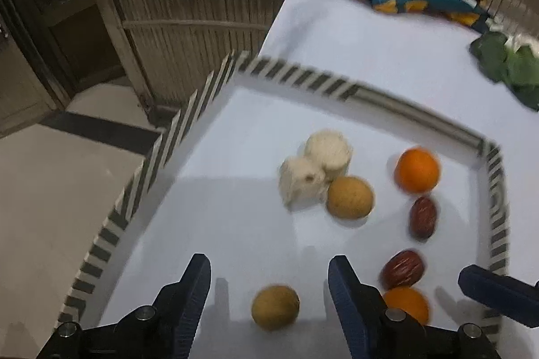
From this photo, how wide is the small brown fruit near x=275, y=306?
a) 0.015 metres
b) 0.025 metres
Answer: b)
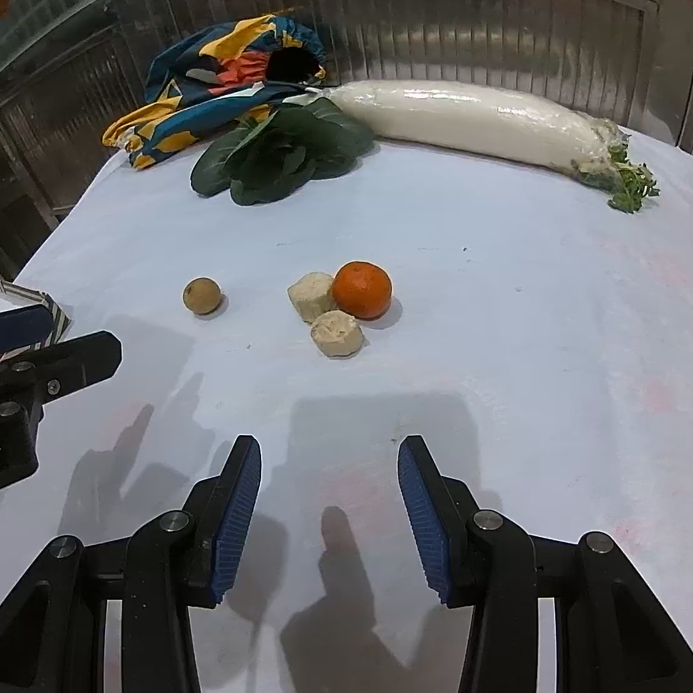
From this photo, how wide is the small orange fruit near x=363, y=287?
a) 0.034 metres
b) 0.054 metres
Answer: a)
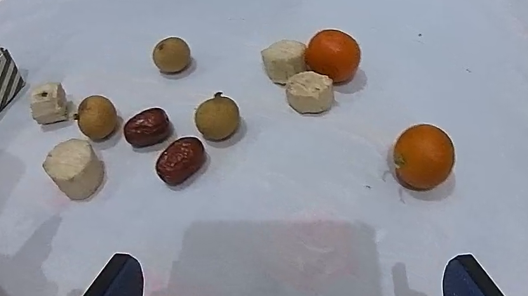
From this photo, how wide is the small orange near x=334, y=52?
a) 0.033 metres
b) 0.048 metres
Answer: a)
